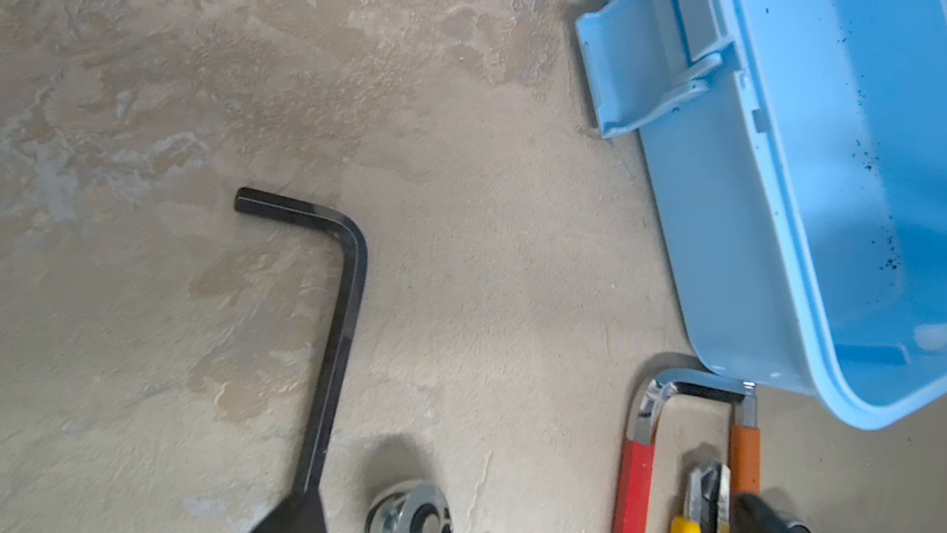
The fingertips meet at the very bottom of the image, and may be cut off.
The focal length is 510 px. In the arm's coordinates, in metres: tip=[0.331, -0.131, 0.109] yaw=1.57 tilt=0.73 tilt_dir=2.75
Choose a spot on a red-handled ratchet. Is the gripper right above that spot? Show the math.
Red-handled ratchet: at (416, 530)
Spot straight below the gripper: (430, 439)
Error right in the picture ≈ -0.007 m
Error up in the picture ≈ -0.022 m
Picture right, in the arm's axes = (cos(yaw), sin(yaw)) = (cos(1.57), sin(1.57)) = (0.001, 1.000)
Picture up, in the arm's axes = (-sin(yaw), cos(yaw)) = (-1.000, 0.001)
Move = error right × picture right + error up × picture up = -0.007 × (0.001, 1.000) + (-0.022) × (-1.000, 0.001) = (0.022, -0.007) m
Goal = tip + move = (0.331, -0.131) + (0.022, -0.007) = (0.353, -0.138) m
Distance to move = √(0.022² + (-0.007)²) = 0.023 m
Lined up (within 0.02 m)? 0.023 ≥ 0.02, so no
